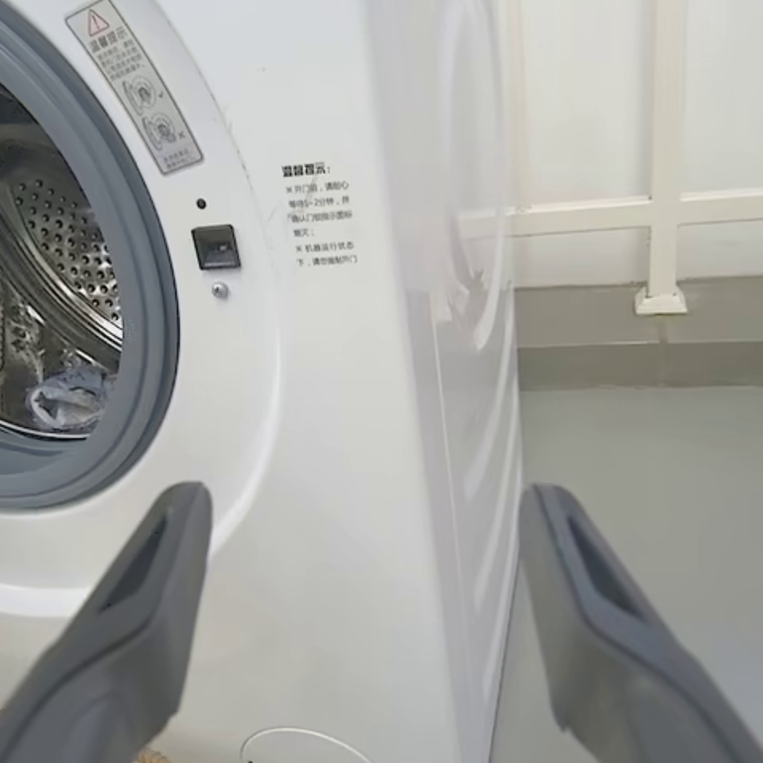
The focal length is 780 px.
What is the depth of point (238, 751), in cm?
55.2
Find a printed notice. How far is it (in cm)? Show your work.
Position in the image: (96, 24)
Endpoints: (87, 7), (188, 166)
Size in pixels = √((188 - 87)² + (166 - 7)²) = 188 px
True size ≈ 8.2 cm
Distance = focal length × true size / size in pixels = 780 × 8.2 / 188 = 34.0 cm
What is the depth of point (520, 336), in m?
1.153
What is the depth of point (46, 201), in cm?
80.3
